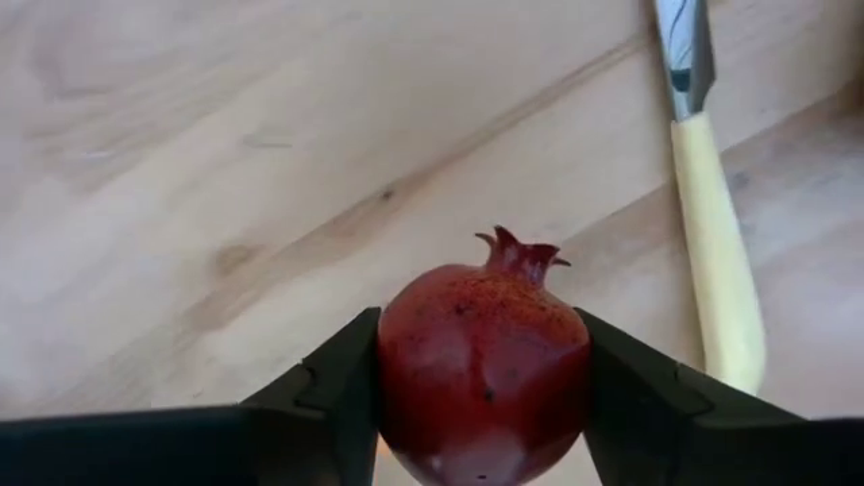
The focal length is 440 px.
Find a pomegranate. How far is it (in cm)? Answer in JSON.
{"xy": [483, 348], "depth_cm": 7.6}
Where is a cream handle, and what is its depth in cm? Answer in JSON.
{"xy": [726, 301], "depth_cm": 14.4}
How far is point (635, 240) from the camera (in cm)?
14.8
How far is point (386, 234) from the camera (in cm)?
14.5
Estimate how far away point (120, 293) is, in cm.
15.0
